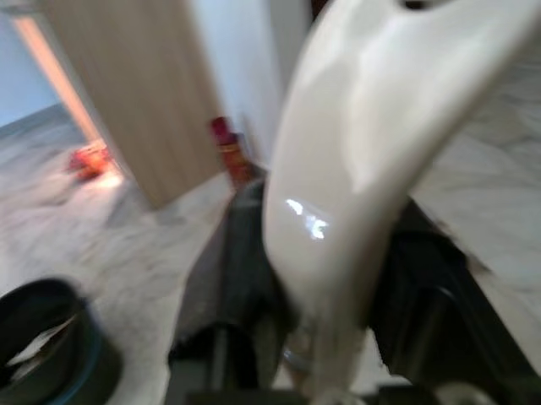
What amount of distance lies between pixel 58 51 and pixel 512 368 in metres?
1.245

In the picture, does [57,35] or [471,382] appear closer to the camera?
[471,382]

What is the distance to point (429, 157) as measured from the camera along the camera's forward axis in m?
0.083

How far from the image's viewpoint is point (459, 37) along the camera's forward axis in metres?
0.066

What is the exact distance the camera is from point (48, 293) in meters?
0.886

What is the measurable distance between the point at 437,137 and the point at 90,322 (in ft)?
3.078

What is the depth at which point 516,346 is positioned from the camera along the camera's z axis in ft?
0.268

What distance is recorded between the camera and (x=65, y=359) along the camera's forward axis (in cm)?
80.8

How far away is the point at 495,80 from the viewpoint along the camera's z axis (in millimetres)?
71

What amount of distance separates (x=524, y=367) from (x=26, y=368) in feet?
3.577

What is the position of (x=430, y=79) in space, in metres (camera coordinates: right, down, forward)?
(0.034, -0.025, 0.072)

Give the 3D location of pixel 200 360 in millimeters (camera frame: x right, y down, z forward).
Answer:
(-18, 41, 85)

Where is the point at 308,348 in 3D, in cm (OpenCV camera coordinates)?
(0.9, 3.5, 8.0)

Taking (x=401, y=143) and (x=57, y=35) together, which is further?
(x=57, y=35)

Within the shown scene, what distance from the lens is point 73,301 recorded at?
0.902 metres

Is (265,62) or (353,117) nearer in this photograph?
(353,117)

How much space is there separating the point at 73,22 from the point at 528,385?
48.34 inches

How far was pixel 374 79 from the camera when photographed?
82mm

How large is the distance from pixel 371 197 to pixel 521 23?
4.3 centimetres

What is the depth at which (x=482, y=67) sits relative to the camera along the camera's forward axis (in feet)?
0.220
